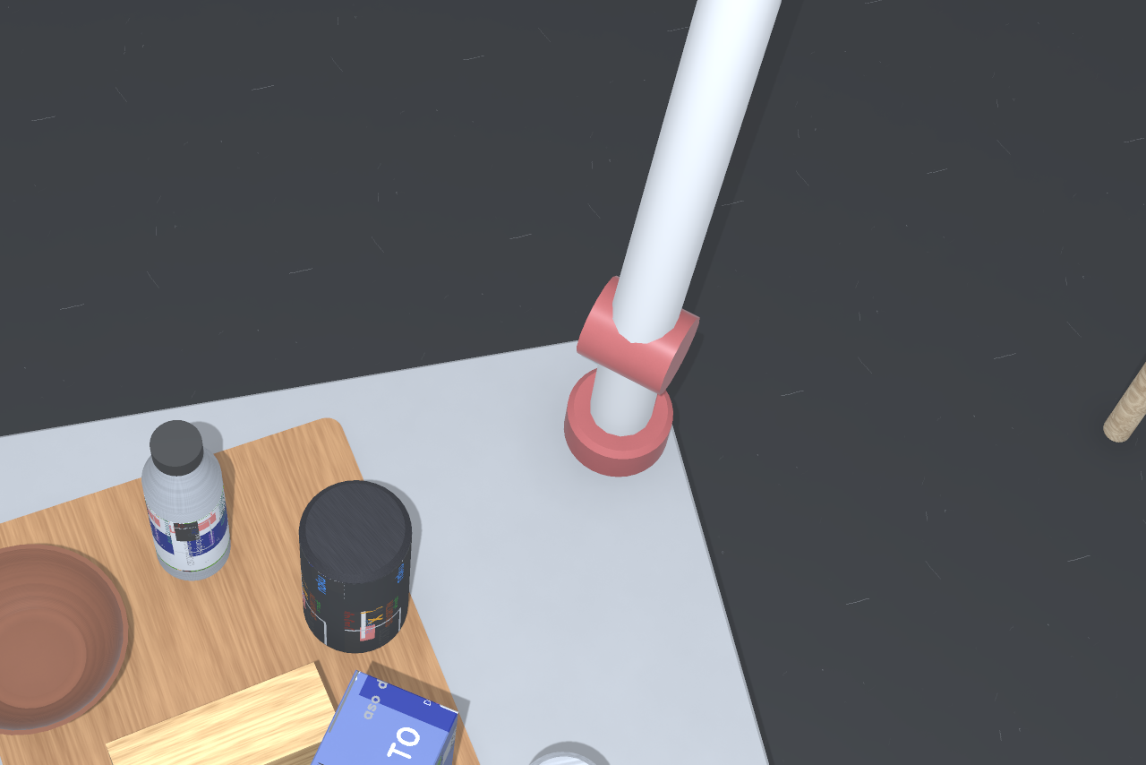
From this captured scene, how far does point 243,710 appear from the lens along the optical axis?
1.285 meters

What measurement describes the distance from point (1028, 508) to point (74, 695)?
1.101 metres

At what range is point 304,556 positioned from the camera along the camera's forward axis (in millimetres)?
1261

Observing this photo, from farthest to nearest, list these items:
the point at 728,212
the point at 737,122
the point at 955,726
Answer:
the point at 728,212 → the point at 955,726 → the point at 737,122

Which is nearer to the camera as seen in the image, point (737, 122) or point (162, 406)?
point (737, 122)

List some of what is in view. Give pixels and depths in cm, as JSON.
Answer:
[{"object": "can", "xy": [355, 565], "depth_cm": 125.5}]

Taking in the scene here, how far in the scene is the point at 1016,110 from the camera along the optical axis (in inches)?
92.46

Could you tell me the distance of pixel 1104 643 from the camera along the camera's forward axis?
81.28 inches

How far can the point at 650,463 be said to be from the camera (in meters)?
1.430

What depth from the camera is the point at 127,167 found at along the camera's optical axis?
2.217 m

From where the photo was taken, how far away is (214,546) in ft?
4.402

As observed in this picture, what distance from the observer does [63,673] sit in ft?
4.371

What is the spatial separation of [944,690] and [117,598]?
957 mm

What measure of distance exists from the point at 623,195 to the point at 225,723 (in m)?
1.081

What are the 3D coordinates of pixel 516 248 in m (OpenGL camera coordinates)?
(-0.058, 0.137, -2.212)

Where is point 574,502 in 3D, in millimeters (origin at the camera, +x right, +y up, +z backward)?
(1, -79, -1423)

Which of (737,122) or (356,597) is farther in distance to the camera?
(356,597)

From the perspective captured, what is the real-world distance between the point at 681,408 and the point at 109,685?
944 mm
